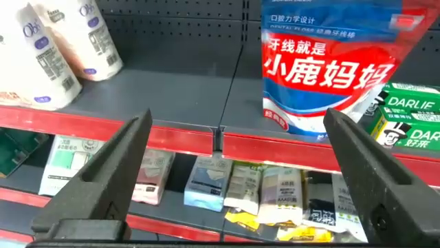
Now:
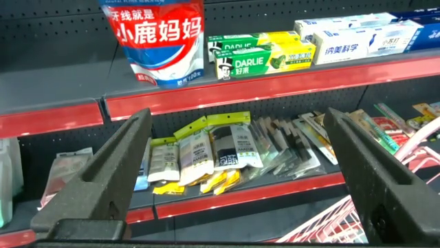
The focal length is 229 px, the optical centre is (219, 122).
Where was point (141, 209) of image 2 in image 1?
[208, 231]
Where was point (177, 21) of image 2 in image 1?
[355, 65]
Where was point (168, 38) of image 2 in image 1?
[332, 83]
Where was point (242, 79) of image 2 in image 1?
[410, 153]
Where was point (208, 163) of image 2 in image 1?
[296, 210]
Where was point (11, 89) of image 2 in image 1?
[132, 90]
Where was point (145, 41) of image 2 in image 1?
[299, 81]
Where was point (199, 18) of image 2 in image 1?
[389, 66]
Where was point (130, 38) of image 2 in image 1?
[281, 73]
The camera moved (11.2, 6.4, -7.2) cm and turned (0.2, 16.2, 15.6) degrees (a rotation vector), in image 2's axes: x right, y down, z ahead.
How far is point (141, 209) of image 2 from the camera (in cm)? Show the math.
Match in image 1: (208, 231)
Lens distortion: small
Corrected for the turn = (208, 231) rotated by (-0.2, -16.2, -15.6) degrees = (173, 244)
Shift in y = 244 − 209 = 35 px
Pixels from centre = 244 − 122 = 122 px
Depth = (focal length × move down − pixels from centre × move ahead) / shift = (229 × 6.4 − 122 × (-7.2)) / 35 = (1465.6 − (-878.4)) / 35 = 2344 / 35 = 67.0 cm
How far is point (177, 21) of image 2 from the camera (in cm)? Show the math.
Match in image 1: (355, 65)
Lens distortion: small
Corrected for the turn = (355, 65) rotated by (-0.2, -16.2, -15.6) degrees = (262, 49)
Shift in x = 262 − 177 = 85 px
Pixels from centre = 262 − 219 = 43 px
Depth = (focal length × move right − pixels from centre × move ahead) / shift = (229 × 11.2 − 43 × (-7.2)) / 85 = (2564.8 − (-309.6)) / 85 = 2874.4 / 85 = 33.8 cm
